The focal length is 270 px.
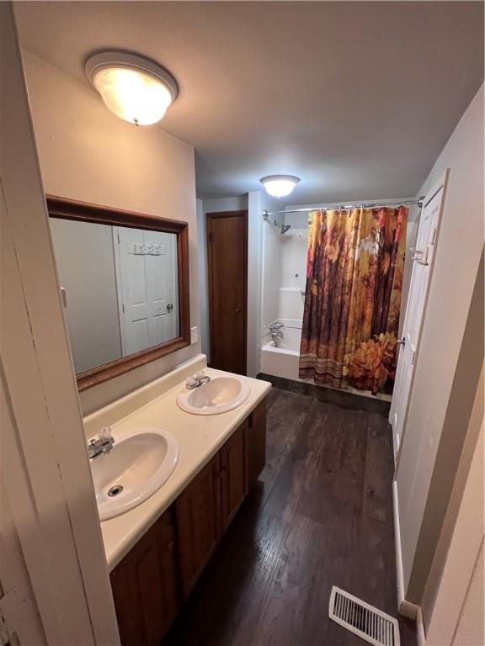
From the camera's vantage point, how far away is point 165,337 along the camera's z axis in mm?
1729

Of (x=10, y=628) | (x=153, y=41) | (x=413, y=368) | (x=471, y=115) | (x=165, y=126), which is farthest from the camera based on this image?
(x=413, y=368)

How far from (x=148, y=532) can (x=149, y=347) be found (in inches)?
35.5

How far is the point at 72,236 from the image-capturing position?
1.19 m

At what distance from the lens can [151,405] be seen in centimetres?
156

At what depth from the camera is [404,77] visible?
102 centimetres

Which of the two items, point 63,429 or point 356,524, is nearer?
point 63,429

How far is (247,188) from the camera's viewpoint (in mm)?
2742

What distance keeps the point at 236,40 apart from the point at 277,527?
229 cm

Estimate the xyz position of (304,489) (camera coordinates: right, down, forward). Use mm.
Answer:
(436, 1178, 1934)

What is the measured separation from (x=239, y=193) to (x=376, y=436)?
9.08ft

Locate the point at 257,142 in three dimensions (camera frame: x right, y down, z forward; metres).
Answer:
(0.09, -1.05, 1.60)

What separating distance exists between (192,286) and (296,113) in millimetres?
1110

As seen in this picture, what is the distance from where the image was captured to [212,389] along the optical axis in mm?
1873

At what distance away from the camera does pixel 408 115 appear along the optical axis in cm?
128

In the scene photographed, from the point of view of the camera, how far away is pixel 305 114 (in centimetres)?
129

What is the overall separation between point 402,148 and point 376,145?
0.59 ft

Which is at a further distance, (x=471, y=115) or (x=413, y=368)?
(x=413, y=368)

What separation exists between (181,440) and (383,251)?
2476mm

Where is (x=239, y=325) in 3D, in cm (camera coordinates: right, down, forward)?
(-4, 3, 343)

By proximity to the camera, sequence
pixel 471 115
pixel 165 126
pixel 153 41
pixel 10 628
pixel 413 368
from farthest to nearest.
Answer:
pixel 413 368 → pixel 165 126 → pixel 471 115 → pixel 153 41 → pixel 10 628

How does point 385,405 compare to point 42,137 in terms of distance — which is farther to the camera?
point 385,405

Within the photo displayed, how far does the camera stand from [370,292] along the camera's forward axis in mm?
2764
